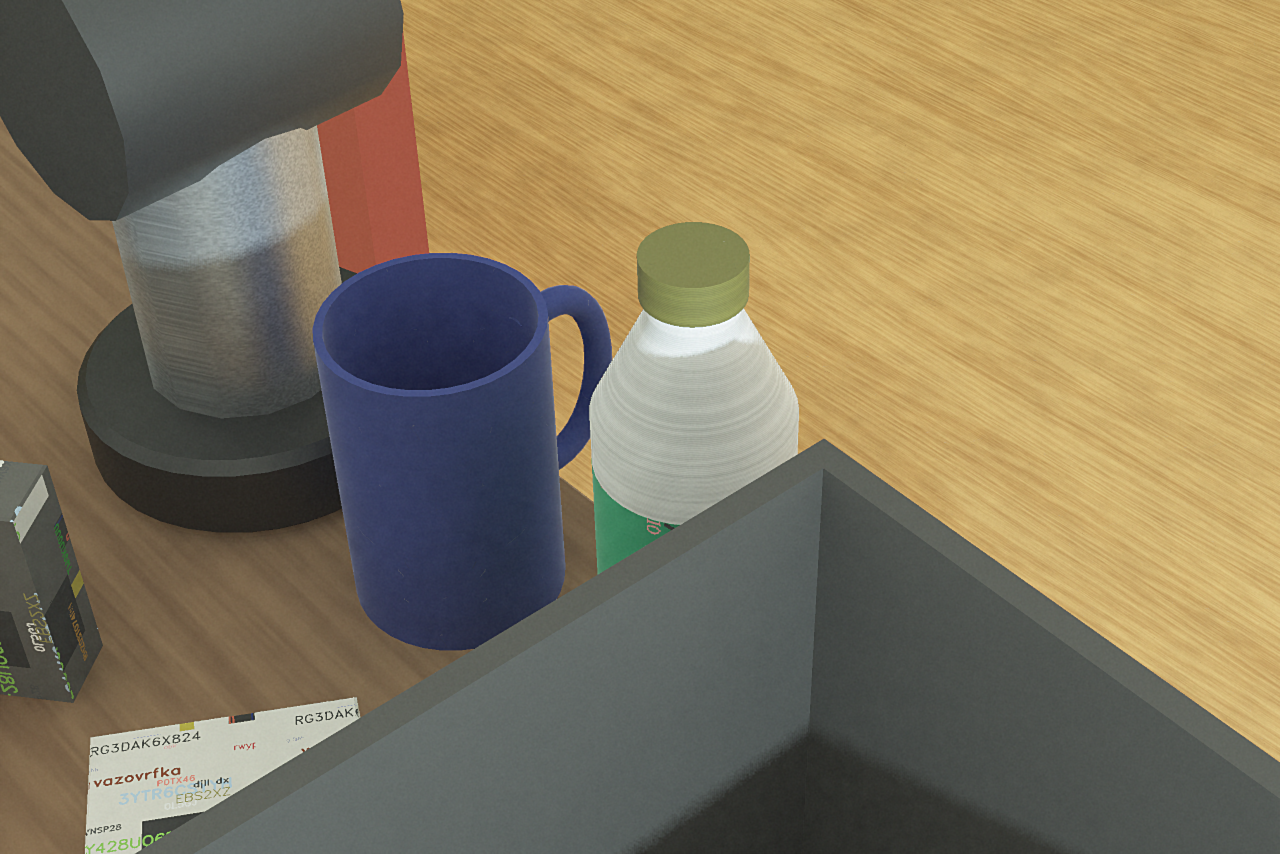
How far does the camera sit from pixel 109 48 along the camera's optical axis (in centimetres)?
54.5

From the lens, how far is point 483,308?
2.036 feet

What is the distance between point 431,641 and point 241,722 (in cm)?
7.9

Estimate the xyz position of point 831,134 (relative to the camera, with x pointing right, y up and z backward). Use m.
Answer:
(0.225, 0.343, -2.209)

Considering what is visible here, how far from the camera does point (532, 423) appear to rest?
1.927 feet

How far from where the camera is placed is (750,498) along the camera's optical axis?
0.435 metres

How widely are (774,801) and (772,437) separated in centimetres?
9.9

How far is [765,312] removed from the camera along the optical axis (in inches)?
76.88

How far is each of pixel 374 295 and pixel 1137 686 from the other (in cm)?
30.7

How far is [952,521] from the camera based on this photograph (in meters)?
1.711

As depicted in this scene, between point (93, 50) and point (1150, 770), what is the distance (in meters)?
0.353

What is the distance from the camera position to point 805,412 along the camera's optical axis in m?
1.831

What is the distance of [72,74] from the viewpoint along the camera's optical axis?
559 millimetres

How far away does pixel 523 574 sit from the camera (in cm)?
62.0

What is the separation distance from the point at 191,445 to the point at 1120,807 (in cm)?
37.0

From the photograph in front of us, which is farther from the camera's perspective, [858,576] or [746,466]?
[746,466]

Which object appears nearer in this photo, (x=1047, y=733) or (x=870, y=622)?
(x=1047, y=733)

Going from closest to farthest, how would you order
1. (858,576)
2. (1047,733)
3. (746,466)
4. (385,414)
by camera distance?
(1047,733), (858,576), (746,466), (385,414)

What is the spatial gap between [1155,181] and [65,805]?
1.757m

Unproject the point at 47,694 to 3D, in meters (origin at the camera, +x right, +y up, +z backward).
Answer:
(-0.194, -0.087, -0.615)

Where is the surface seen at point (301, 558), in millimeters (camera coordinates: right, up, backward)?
(-120, -47, -665)

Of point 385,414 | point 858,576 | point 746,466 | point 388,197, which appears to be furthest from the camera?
point 388,197

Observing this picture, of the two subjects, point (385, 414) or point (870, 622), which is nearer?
point (870, 622)
